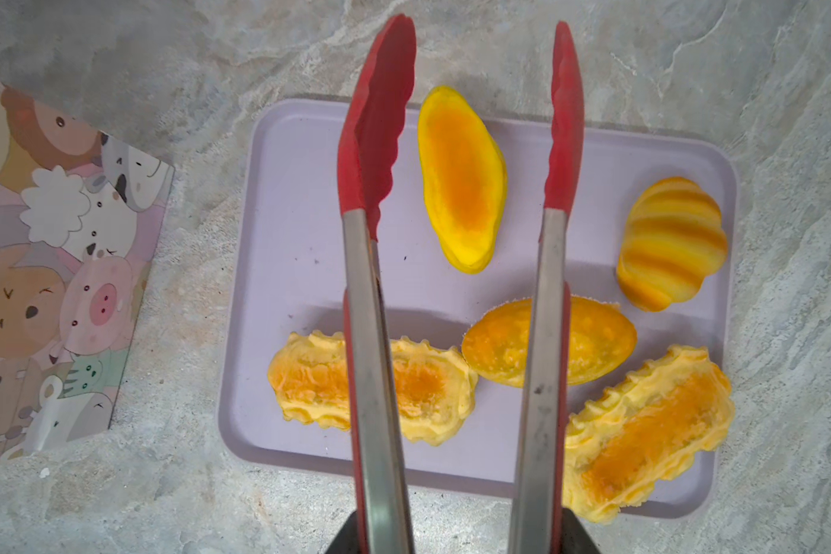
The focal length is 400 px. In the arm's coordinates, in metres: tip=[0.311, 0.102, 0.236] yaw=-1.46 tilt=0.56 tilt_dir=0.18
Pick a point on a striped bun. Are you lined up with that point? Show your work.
Striped bun: at (670, 242)
Where the gripper would land: (466, 410)
Gap right in the picture: about 0.138 m
Gap up in the picture: about 0.105 m
Picture right, in the arm's axes = (cos(yaw), sin(yaw)) = (cos(-1.46), sin(-1.46)) = (0.111, -0.994)
Picture up, in the arm's axes = (-sin(yaw), cos(yaw)) = (0.994, 0.111)
Move = gap right * picture right + gap up * picture up = 0.138 * (0.111, -0.994) + 0.105 * (0.994, 0.111) = (0.120, -0.126) m
New position = tip + move = (0.311, 0.102) + (0.120, -0.126) = (0.431, -0.024) m
Distance to move = sqrt(0.120^2 + (-0.126)^2) = 0.174 m
Lined up (within 0.02 m)? 0.174 >= 0.02, so no
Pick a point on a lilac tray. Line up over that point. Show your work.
Lilac tray: at (292, 216)
Where the gripper would land: (466, 410)
Gap right in the picture: about -0.140 m
Gap up in the picture: about 0.139 m
Picture right, in the arm's axes = (cos(yaw), sin(yaw)) = (cos(-1.46), sin(-1.46)) = (0.111, -0.994)
Picture up, in the arm's axes = (-sin(yaw), cos(yaw)) = (0.994, 0.111)
Move = gap right * picture right + gap up * picture up = -0.140 * (0.111, -0.994) + 0.139 * (0.994, 0.111) = (0.123, 0.155) m
New position = tip + move = (0.311, 0.102) + (0.123, 0.155) = (0.434, 0.257) m
Distance to move = sqrt(0.123^2 + 0.155^2) = 0.198 m
Lined up before moving (within 0.02 m)? 0.198 >= 0.02, so no
